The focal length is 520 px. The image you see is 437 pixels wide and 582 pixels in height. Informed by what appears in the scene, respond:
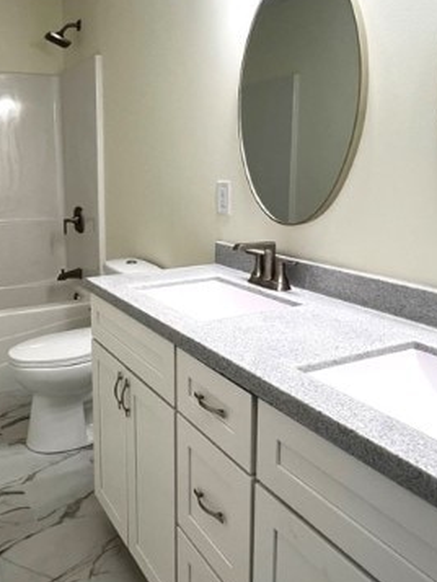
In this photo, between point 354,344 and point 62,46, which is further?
point 62,46

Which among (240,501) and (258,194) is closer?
(240,501)

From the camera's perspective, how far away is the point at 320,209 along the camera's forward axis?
1485mm

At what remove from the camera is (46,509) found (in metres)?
1.90

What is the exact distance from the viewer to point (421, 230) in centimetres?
125

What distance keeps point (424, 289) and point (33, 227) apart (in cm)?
278

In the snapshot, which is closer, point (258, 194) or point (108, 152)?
point (258, 194)

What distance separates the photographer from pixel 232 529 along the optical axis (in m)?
1.09

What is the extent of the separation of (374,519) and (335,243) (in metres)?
0.83

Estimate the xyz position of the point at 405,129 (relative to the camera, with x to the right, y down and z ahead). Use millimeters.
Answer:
(426, -384, 1246)

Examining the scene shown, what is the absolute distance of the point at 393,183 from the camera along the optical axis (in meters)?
1.29

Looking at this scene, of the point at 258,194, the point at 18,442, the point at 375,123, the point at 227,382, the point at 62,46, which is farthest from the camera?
the point at 62,46

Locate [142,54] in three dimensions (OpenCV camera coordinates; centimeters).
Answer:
(-35, -108, 222)

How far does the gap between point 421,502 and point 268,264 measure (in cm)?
94

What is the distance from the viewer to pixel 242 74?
66.5 inches

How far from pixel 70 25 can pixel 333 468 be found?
290 centimetres

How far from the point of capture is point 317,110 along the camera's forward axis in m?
1.47

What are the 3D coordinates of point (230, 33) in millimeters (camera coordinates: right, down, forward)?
(38, -889, 1713)

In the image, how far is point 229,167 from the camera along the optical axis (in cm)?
183

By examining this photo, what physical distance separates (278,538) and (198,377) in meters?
0.33

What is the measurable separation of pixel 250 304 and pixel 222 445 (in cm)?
56

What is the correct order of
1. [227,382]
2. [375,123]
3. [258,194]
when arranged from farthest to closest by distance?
[258,194] → [375,123] → [227,382]

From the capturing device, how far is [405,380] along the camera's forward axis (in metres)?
1.11
